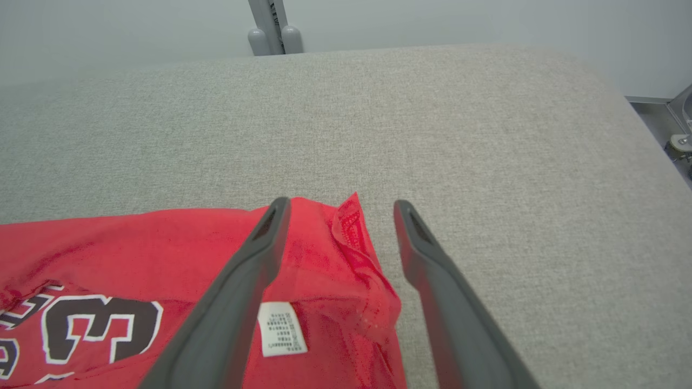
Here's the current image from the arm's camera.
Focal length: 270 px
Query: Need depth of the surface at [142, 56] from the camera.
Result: Depth: 0.575 m.
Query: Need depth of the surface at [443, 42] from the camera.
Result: Depth: 0.551 m.
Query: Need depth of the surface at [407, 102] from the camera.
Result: Depth: 0.246 m.
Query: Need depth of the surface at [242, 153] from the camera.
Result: Depth: 0.223 m.
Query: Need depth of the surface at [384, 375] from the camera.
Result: Depth: 0.138 m.
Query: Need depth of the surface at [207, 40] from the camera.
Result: Depth: 0.550 m.
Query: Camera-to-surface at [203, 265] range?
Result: Estimated at 0.159 m.
